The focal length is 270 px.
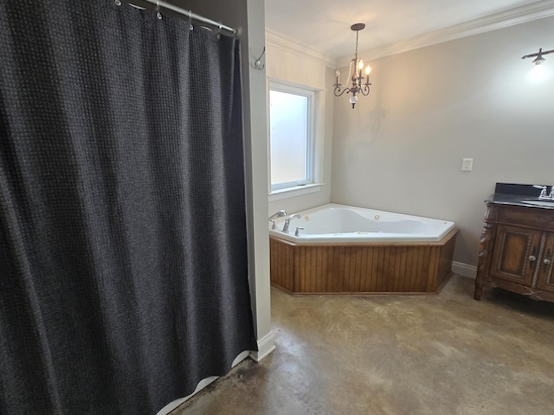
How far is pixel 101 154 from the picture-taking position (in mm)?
964

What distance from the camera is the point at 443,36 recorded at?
2.58 meters

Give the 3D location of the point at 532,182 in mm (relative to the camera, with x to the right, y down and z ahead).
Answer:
(2120, -208, 2346)

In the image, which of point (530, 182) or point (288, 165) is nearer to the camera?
point (530, 182)

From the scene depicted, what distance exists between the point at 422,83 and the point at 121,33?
9.10 ft

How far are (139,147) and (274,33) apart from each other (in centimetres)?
207

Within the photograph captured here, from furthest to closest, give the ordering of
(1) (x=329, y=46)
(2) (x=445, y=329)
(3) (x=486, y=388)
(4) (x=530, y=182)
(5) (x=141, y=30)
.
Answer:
(1) (x=329, y=46)
(4) (x=530, y=182)
(2) (x=445, y=329)
(3) (x=486, y=388)
(5) (x=141, y=30)

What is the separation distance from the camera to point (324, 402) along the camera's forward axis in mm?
1395

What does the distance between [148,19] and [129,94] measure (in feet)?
0.96

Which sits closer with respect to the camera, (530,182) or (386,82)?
(530,182)

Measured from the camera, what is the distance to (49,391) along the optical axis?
877 mm

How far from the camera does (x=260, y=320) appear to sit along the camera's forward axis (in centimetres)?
165

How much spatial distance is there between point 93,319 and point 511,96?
3.27m

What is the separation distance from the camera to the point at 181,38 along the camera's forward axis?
1.12m

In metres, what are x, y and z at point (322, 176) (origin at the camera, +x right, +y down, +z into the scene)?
(0.58, -0.40, 3.50)

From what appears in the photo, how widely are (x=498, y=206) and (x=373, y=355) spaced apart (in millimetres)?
1464

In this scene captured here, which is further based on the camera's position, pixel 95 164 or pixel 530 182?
pixel 530 182

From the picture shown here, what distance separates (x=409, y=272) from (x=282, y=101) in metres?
2.14

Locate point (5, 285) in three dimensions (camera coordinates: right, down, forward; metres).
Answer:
(-0.84, 0.24, 0.80)

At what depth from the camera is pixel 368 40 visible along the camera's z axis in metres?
2.78

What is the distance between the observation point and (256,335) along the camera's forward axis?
64.3 inches

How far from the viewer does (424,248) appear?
92.5 inches

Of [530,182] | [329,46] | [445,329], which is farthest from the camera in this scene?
[329,46]
